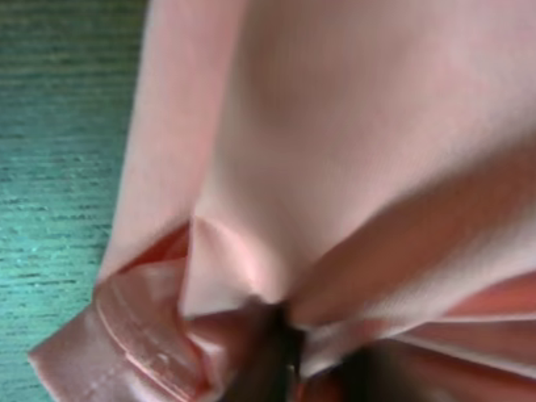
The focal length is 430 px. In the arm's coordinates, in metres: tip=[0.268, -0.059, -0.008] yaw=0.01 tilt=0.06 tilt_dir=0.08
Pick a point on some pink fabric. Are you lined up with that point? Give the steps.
Pink fabric: pixel (434, 150)
Spot straight below the gripper: (318, 330)
Offset right in the image ≈ 0.020 m
Offset up in the image ≈ 0.043 m
Image right, in the arm's axes = (cos(yaw), sin(yaw)) = (cos(0.01), sin(0.01)) = (1.000, 0.010)
Image up, in the arm's axes = (-sin(yaw), cos(yaw)) = (-0.010, 1.000)
Move = offset right × image right + offset up × image up = 0.020 × (1.000, 0.010) + 0.043 × (-0.010, 1.000) = (0.020, 0.043) m
New position = tip + move = (0.268, -0.059) + (0.020, 0.043) = (0.288, -0.016) m
Length of the move = √(0.020² + 0.043²) = 0.047 m
Lined up (within 0.02 m)? 0.047 ≥ 0.02, so no
